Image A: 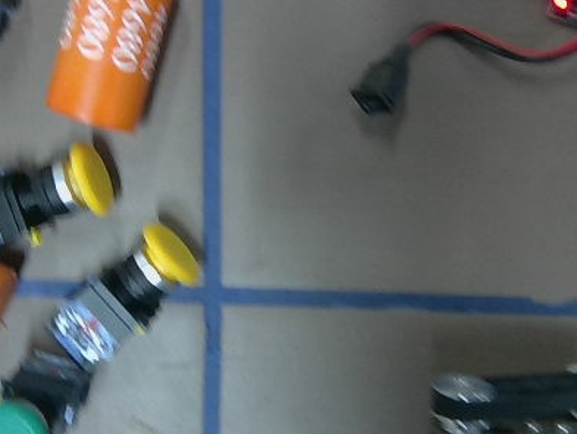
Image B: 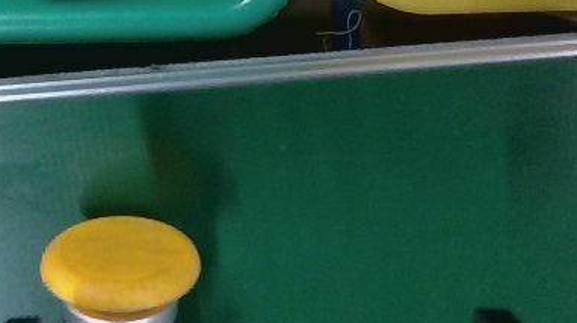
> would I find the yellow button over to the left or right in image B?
left
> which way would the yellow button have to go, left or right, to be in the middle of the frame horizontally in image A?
right
